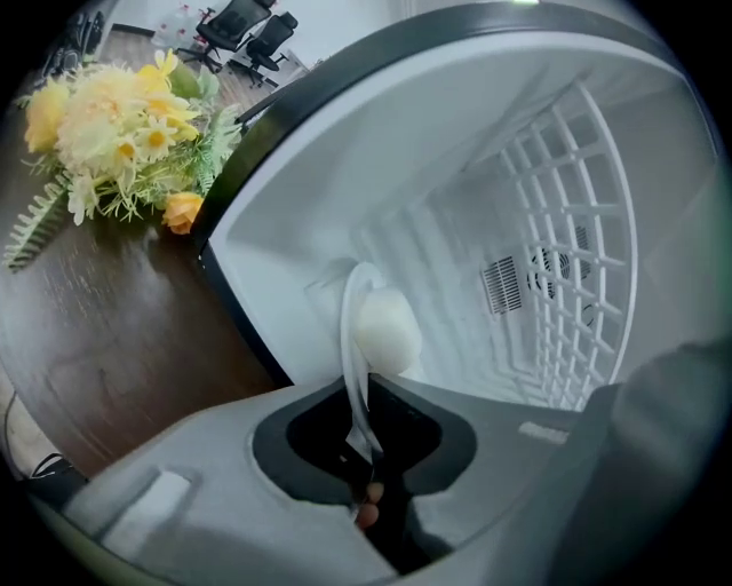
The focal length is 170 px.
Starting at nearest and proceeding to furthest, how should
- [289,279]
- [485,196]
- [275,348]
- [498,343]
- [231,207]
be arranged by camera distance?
1. [231,207]
2. [275,348]
3. [289,279]
4. [485,196]
5. [498,343]

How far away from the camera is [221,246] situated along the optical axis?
0.261 feet

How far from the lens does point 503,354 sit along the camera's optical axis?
0.836ft

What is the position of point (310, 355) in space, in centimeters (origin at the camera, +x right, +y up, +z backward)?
(-3.6, -4.3, -11.1)

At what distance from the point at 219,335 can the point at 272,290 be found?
2.52 inches

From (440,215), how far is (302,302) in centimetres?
21.4

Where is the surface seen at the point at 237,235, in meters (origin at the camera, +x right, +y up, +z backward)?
(-0.069, 0.031, -0.080)

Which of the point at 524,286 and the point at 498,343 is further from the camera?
the point at 498,343

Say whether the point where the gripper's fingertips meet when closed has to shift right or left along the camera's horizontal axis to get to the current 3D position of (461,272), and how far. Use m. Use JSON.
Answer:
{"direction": "right", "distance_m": 0.139}

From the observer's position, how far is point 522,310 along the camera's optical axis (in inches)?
8.85

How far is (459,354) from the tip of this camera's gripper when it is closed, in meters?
0.25

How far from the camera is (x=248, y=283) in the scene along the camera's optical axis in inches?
3.55

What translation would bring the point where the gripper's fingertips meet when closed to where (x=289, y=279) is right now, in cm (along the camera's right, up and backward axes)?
(-5.9, 6.1, -0.5)

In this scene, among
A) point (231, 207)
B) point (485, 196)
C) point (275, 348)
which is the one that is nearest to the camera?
point (231, 207)

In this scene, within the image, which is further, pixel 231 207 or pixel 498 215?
pixel 498 215

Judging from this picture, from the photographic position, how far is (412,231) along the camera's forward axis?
0.783 ft

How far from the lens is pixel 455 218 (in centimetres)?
21.4

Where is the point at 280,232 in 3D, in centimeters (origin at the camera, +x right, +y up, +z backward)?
(-5.5, 3.9, -10.5)

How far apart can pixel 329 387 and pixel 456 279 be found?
0.23m

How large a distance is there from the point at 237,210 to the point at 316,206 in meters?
0.05

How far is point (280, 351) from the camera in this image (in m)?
0.10

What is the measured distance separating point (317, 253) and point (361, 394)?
0.12m

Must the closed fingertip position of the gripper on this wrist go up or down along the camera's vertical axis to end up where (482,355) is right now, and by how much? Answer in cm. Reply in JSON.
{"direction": "down", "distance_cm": 6.4}

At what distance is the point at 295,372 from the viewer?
9.9 cm

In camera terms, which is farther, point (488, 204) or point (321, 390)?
point (488, 204)

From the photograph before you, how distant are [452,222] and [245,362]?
0.29 meters

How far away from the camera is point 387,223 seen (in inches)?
9.53
